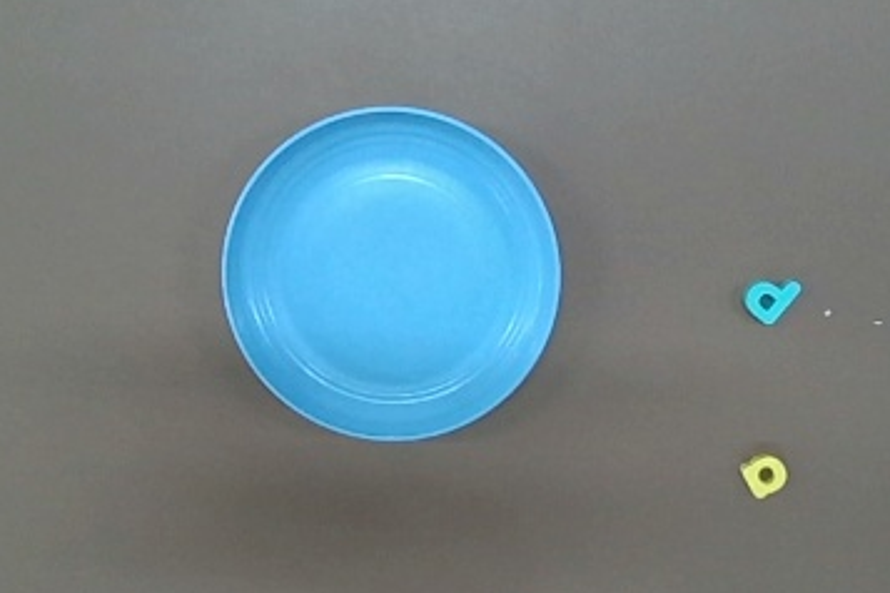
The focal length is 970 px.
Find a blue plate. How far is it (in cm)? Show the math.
Pixel: (390, 237)
Edge pixels: (223, 274), (559, 274)
Size in pixels = 559 - 223 = 336 px
Real size ≈ 19.6 cm
Depth = focal length * real size / size in pixels = 970 * 19.6 / 336 = 56.6 cm
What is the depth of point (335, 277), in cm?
58.2
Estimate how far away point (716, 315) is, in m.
0.593
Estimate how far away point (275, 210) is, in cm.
56.8
